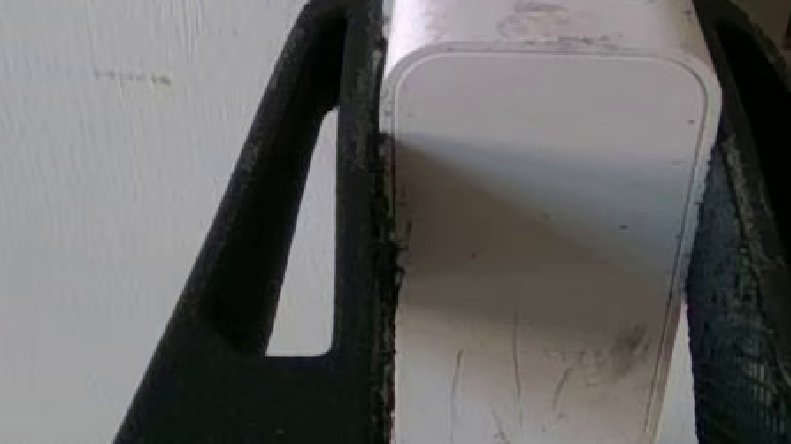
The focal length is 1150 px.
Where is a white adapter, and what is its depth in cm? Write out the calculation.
Position in the image: (554, 99)
Edge pixels: (392, 153), (707, 160)
Size in the image = √((707 − 392)² + (160 − 153)²) = 315 px
Physical size ≈ 2.8 cm
Distance = focal length × physical size / size in the image = 1150 × 2.8 / 315 = 10.2 cm
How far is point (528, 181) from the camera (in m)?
0.104
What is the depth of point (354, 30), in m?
0.119
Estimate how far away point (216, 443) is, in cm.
7.4
